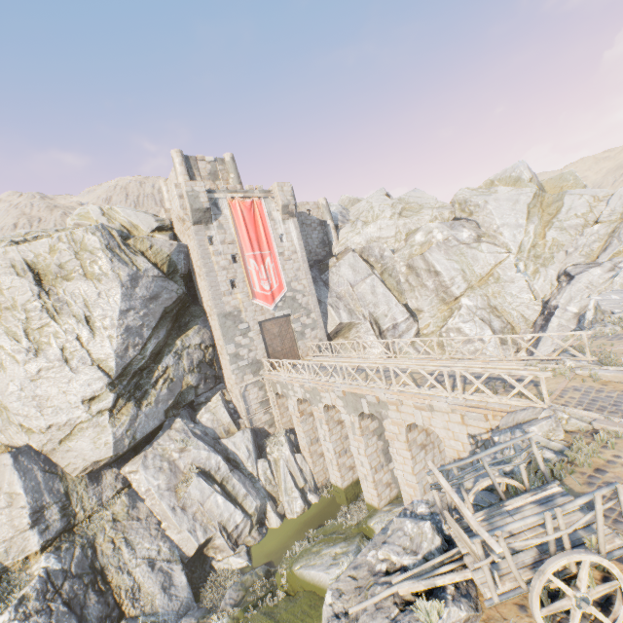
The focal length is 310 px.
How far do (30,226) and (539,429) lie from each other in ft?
270

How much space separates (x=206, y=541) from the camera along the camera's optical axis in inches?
685

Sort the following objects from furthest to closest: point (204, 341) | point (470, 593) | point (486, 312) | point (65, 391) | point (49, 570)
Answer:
point (486, 312) → point (204, 341) → point (65, 391) → point (49, 570) → point (470, 593)

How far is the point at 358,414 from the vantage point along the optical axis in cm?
1609

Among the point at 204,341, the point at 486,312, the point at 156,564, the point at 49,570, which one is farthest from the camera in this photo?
the point at 486,312

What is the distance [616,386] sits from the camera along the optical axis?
9.94m

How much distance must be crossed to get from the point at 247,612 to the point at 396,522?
12.3 metres

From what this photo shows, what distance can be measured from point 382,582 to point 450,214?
33252 mm

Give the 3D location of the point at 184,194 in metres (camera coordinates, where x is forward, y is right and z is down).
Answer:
(21.66, -8.83, -8.15)

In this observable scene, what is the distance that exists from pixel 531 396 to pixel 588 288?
18.0 meters

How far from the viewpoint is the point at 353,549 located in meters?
14.3

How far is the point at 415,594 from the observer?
472 centimetres

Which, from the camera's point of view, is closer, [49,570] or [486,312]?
[49,570]

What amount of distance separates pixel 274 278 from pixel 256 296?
2.18 meters

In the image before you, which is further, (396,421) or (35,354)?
(35,354)

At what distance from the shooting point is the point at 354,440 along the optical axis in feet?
55.4

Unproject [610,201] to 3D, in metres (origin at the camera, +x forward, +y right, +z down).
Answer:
(23.91, 22.97, -8.40)

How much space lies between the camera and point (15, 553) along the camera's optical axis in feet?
45.5

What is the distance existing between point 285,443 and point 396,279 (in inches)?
731

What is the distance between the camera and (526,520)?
3.88 metres

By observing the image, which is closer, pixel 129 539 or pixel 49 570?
pixel 49 570

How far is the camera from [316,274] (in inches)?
1217

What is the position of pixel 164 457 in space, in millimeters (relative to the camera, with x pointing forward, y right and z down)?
(18766, -8884, 8767)
